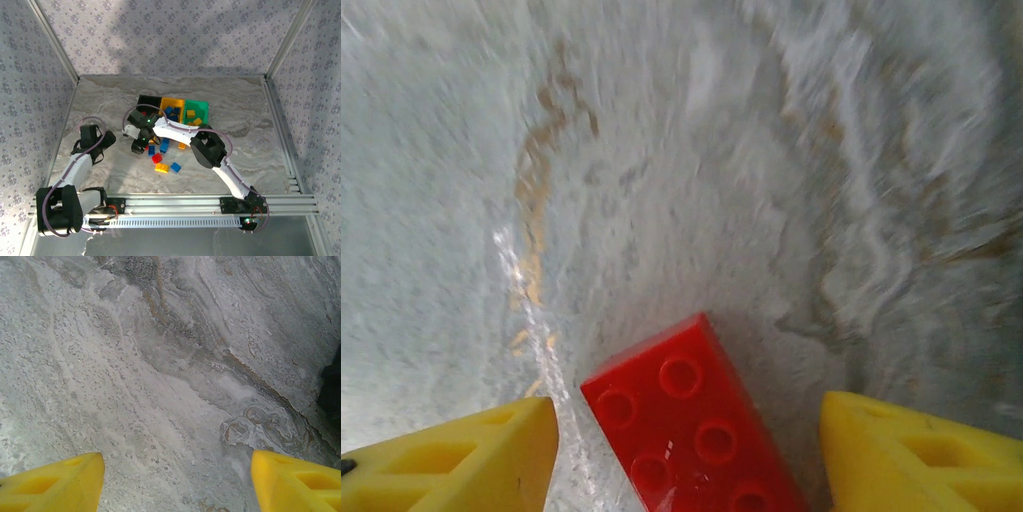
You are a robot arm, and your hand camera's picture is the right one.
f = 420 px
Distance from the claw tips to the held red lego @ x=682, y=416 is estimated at 0.5 cm.
